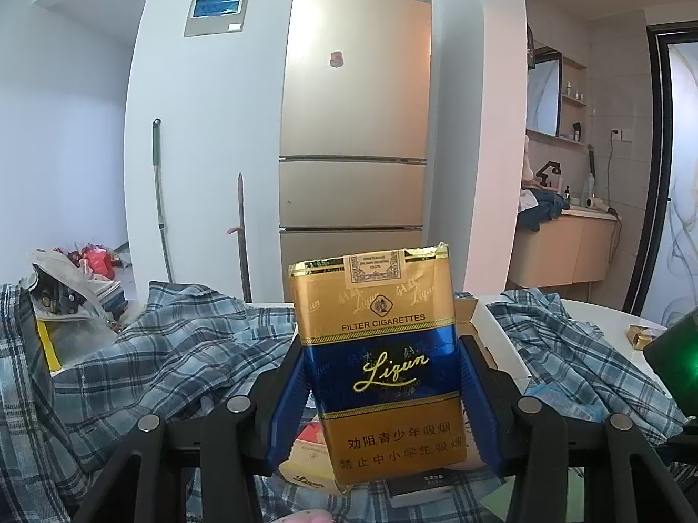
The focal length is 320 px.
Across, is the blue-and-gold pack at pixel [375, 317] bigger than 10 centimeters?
No.

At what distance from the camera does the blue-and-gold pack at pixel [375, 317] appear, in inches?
4.2 inches.

